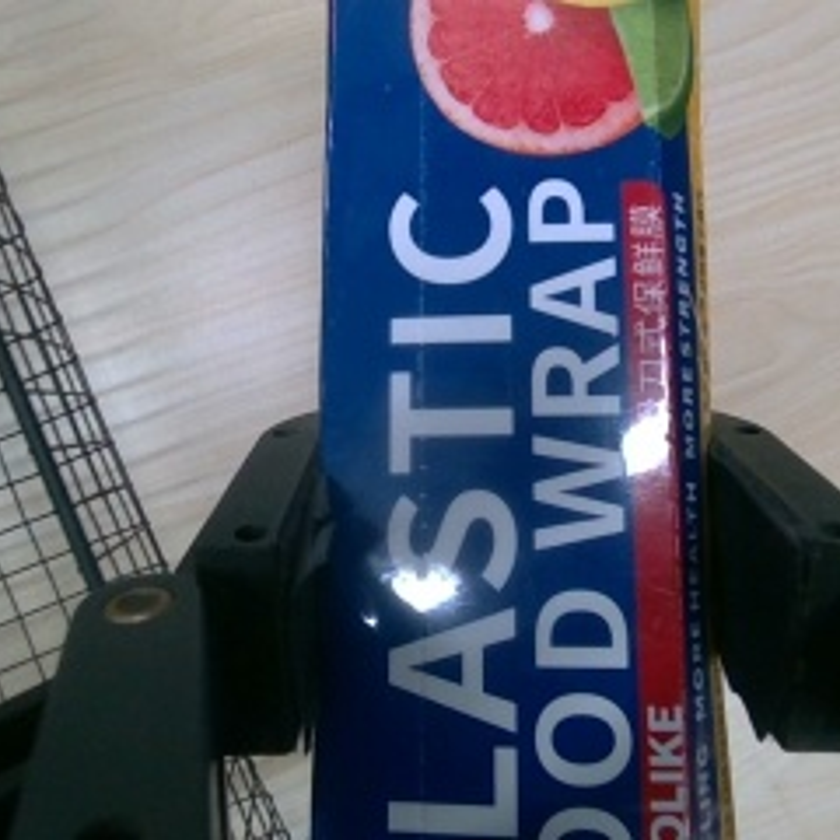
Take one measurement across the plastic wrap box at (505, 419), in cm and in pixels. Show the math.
Real span ≈ 4.4 cm
Edge pixels: (323, 419), (705, 419)
Span in pixels = 705 − 323 = 382 px
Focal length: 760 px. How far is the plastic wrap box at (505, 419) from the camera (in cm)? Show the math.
Depth = focal length × real span / span in pixels = 760 × 4.4 / 382 = 8.8 cm
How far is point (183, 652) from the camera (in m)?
0.063
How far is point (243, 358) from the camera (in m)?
0.269
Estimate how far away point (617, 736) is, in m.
0.081
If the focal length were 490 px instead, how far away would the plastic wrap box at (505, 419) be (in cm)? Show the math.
Depth = focal length × real span / span in pixels = 490 × 4.4 / 382 = 5.6 cm
